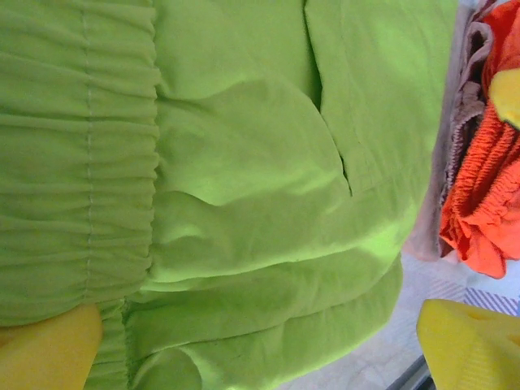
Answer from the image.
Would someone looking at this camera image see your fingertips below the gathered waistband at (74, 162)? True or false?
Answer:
true
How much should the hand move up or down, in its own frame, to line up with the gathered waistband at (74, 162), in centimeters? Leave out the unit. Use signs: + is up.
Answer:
4.4
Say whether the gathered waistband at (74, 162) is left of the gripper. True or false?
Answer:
true
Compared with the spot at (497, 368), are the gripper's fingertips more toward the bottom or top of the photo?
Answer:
top
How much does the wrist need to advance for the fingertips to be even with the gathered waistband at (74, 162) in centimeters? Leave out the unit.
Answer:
0.9
